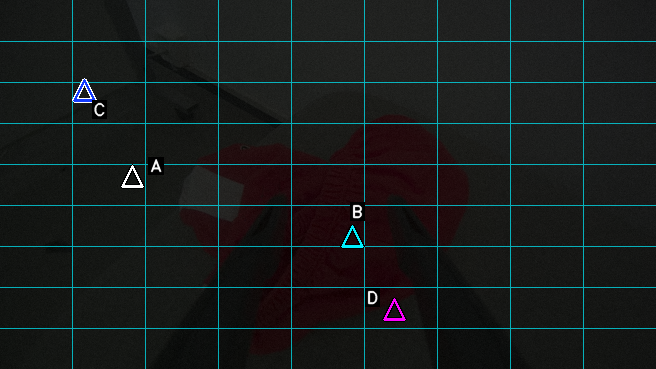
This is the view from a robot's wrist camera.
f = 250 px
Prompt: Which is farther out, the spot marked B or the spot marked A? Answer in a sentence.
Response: Of the spot marked B and the spot marked A, the camera is farther from the spot marked A.

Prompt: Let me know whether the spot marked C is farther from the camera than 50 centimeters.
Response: Yes.

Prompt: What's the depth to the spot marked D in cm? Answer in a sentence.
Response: The spot marked D sits 17.2 centimeters from the camera.

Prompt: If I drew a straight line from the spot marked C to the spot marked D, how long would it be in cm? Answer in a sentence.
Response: The straight-line distance between the spot marked C and the spot marked D is 85.2 centimeters.

